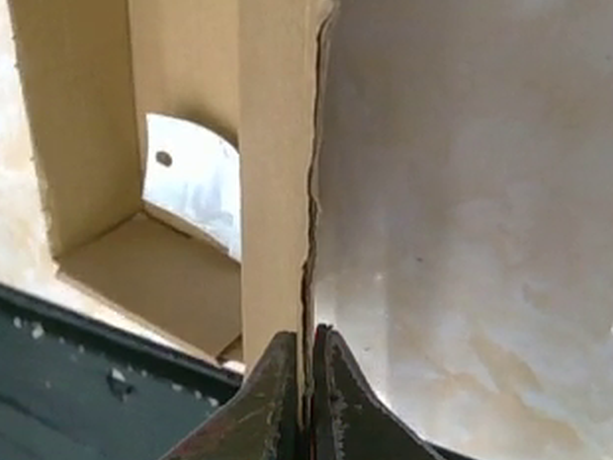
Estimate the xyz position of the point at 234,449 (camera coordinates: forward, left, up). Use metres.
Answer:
(0.088, 0.008, -0.025)

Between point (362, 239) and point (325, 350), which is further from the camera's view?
point (362, 239)

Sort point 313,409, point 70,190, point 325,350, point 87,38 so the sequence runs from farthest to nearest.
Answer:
1. point 70,190
2. point 87,38
3. point 325,350
4. point 313,409

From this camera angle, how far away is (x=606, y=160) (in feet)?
0.752

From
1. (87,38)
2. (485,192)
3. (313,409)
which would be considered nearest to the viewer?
(313,409)

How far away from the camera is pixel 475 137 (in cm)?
25.1

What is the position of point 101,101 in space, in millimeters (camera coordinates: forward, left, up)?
(306, 80, 50)

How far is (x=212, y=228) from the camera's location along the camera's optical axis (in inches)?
12.64

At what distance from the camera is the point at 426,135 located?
26.2 centimetres

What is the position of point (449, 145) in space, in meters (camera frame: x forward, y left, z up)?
(0.257, -0.048, 0.028)

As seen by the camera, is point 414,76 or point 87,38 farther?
point 87,38

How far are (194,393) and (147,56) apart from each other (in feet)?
0.533

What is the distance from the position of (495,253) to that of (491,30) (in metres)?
0.073

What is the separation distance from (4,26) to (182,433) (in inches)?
8.54

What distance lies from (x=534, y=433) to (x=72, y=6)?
22.5 centimetres

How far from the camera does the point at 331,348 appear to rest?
0.425 feet

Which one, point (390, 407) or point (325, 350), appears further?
point (390, 407)

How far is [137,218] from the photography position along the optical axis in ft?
1.128

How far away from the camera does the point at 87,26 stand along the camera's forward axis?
288 mm

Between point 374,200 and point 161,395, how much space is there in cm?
17.3

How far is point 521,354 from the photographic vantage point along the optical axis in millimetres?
265

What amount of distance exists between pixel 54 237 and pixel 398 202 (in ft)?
0.468

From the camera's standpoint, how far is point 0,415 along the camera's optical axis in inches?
19.22
